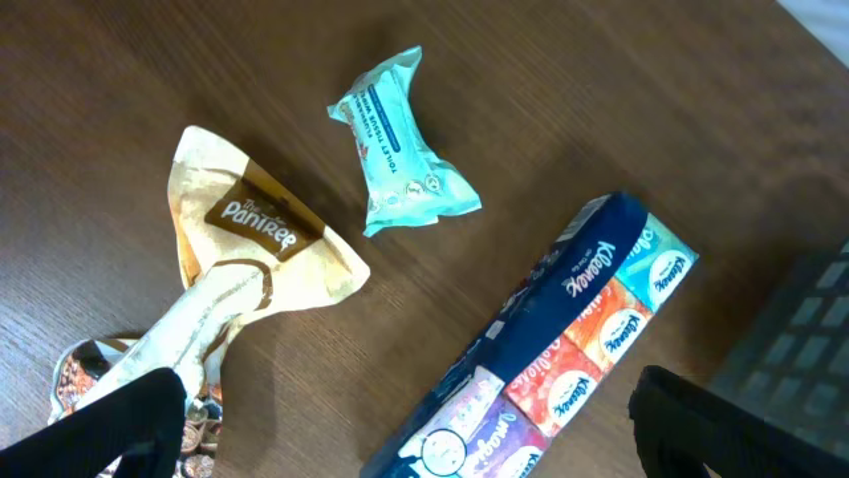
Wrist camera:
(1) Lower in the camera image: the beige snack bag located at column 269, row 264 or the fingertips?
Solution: The fingertips.
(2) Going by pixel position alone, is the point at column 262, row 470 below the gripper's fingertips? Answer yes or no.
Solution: Yes.
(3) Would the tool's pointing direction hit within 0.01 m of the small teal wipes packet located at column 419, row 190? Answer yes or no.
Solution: No.
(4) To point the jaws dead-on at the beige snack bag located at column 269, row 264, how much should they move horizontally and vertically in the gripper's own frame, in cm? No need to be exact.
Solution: 10 cm to the left, 6 cm down.
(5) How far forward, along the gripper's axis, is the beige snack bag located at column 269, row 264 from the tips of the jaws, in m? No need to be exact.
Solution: 0.17 m.
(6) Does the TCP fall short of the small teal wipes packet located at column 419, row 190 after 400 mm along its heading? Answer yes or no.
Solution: No.
